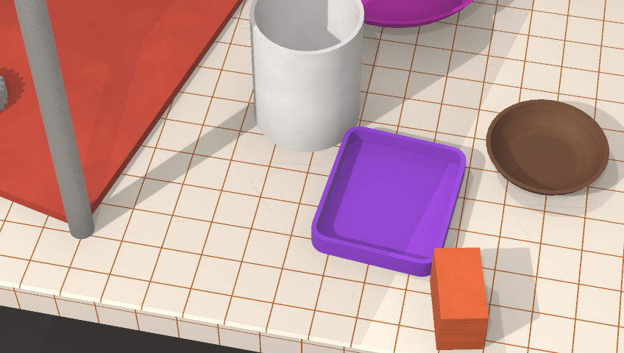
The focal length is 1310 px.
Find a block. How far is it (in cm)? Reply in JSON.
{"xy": [458, 298], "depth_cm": 80.7}
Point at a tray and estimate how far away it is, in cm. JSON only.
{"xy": [388, 201], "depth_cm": 89.6}
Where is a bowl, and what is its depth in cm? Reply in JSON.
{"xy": [547, 147], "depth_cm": 92.4}
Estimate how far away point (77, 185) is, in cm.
83.6
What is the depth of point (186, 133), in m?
0.936
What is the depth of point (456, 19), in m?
1.008
